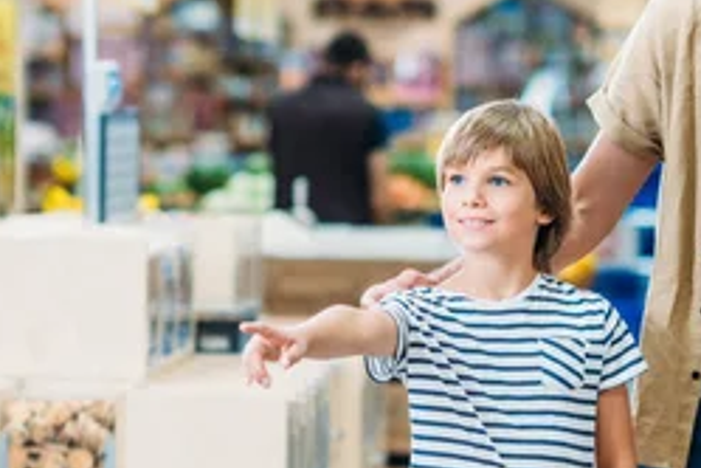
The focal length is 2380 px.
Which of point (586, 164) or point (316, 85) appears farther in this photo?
point (316, 85)

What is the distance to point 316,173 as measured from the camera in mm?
11007

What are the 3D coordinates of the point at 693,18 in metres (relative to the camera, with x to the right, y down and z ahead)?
(0.51, -0.32, 3.55)

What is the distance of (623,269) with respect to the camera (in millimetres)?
12244

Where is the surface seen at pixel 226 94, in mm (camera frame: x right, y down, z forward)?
(-1194, -1347, 23246)

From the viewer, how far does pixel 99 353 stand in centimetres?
477

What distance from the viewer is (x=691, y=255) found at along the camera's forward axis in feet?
11.6

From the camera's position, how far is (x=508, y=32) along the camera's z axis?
78.1 ft

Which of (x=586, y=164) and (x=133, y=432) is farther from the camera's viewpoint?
(x=133, y=432)

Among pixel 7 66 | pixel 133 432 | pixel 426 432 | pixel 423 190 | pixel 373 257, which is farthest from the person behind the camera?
pixel 423 190

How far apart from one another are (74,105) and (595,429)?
56.5ft

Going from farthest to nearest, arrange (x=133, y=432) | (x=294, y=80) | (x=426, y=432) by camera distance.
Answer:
(x=294, y=80) → (x=133, y=432) → (x=426, y=432)

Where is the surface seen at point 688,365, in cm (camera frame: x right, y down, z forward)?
(50, 19, 348)

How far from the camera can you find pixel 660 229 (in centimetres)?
355

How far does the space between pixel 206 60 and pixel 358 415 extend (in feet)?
56.3

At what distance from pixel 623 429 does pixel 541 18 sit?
20709 mm

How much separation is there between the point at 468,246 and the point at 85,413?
5.27 feet

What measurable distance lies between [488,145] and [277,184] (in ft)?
25.8

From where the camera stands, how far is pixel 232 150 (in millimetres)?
22878

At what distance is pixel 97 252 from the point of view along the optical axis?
15.7 feet

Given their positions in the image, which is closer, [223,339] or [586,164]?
[586,164]

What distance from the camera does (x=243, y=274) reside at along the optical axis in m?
5.70

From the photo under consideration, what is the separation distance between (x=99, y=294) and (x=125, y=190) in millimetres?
717
